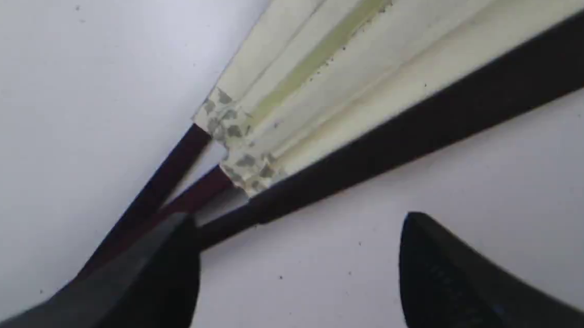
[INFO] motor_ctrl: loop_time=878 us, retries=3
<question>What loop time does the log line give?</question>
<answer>The log line gives a loop time of 878 us.</answer>
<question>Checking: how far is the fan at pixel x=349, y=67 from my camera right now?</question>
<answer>Depth: 188 mm.</answer>
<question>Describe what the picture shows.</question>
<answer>A partly open folding fan with cream pleats and dark ribs lies on a light surface, with two blurry dark gripper fingers at the bottom edge.</answer>
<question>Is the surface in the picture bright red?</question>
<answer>No, the surface is a pale greyish white.</answer>
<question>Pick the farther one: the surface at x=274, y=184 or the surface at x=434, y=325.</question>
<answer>I think the surface at x=274, y=184.</answer>
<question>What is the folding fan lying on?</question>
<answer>The folding fan is lying on a pale, plain surface.</answer>
